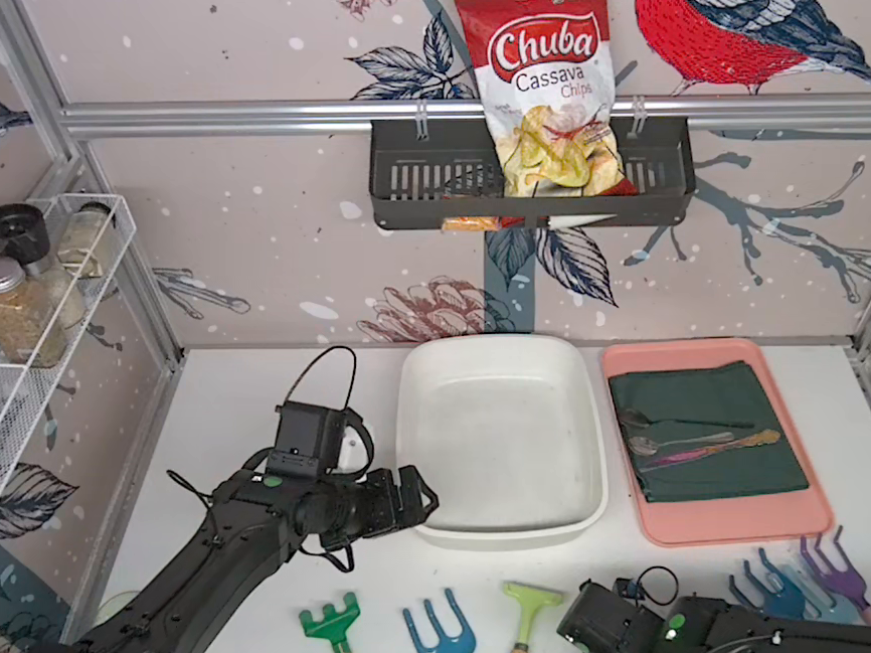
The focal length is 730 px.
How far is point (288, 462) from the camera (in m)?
0.685
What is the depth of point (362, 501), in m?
0.765
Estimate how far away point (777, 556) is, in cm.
97.3
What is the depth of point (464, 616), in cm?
92.6
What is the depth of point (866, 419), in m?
1.139
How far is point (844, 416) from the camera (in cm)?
113.9
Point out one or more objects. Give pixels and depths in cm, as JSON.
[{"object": "dark green small rake", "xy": [334, 626], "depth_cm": 92.0}, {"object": "dark green cloth", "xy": [733, 393], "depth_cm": 115.3}, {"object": "iridescent knife", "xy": [767, 435], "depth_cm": 110.0}, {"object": "silver spoon", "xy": [642, 446], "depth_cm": 106.9}, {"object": "pink tray", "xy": [759, 516], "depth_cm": 101.4}]
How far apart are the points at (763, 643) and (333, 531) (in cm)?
41.3
